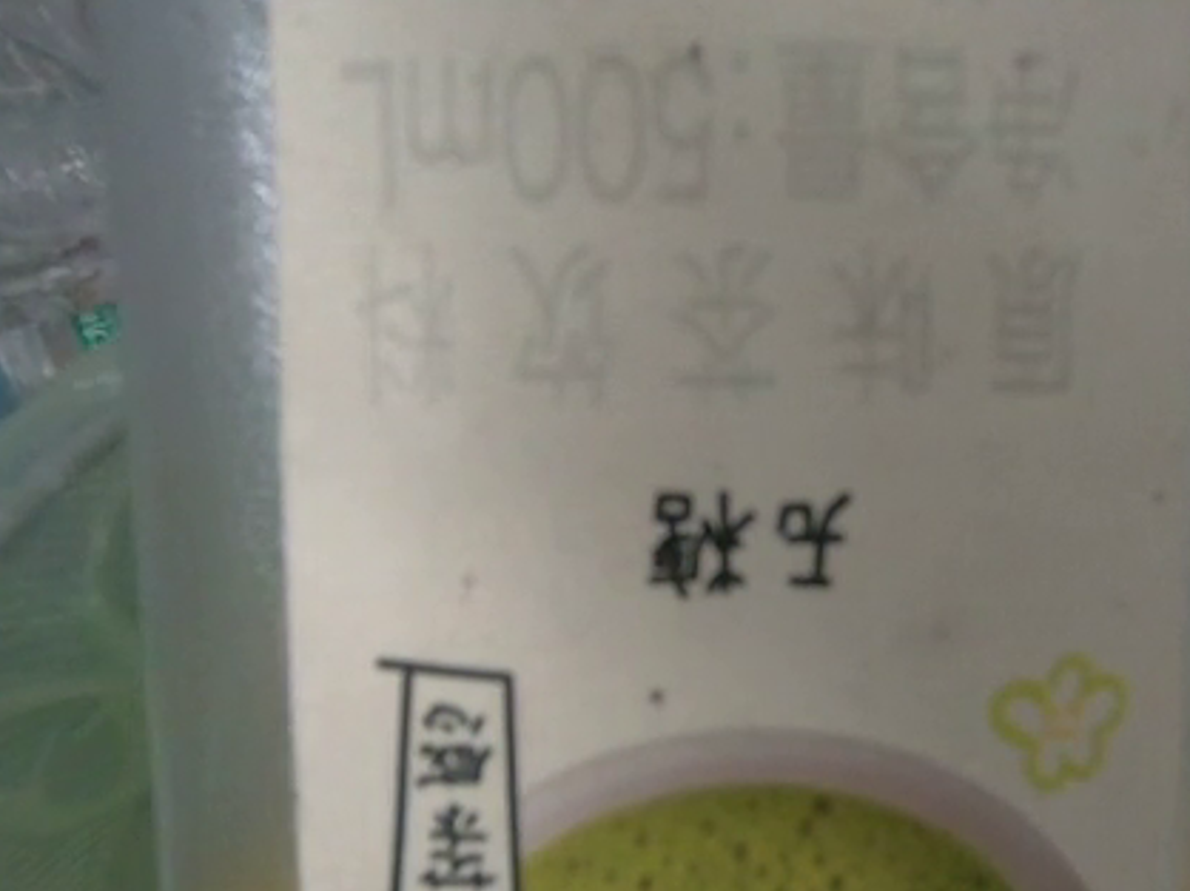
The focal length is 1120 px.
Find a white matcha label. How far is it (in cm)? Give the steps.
Position in the image: (741, 300)
Endpoints: (288, 529), (1185, 529)
Size in pixels = 1185 - 288 = 897 px
Actual size ~ 4.3 cm
Depth = focal length * actual size / size in pixels = 1120 * 4.3 / 897 = 5.4 cm
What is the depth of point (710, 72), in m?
0.050
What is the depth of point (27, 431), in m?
0.176
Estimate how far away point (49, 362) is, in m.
0.444
